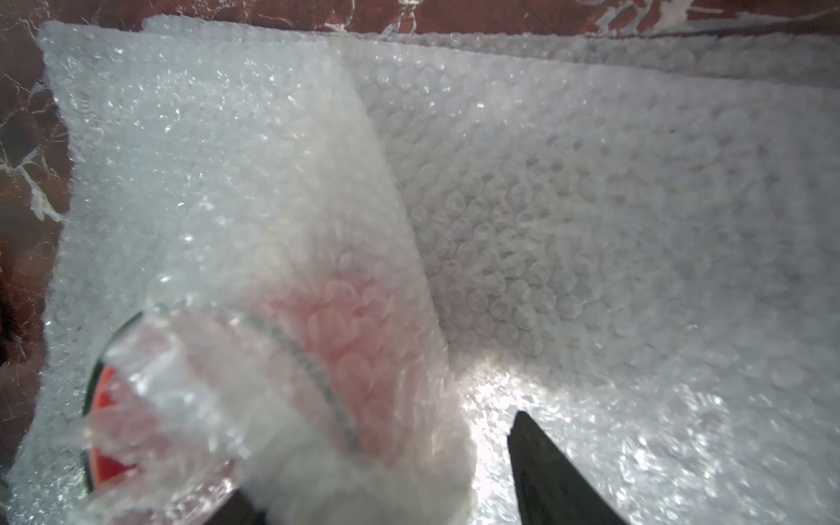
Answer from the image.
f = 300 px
[request] What is the Euclidean distance from the gripper fingertips to the bubble wrap at (622, 215)?
1) 4.4 inches
2) 6.8 inches
[reply] 1
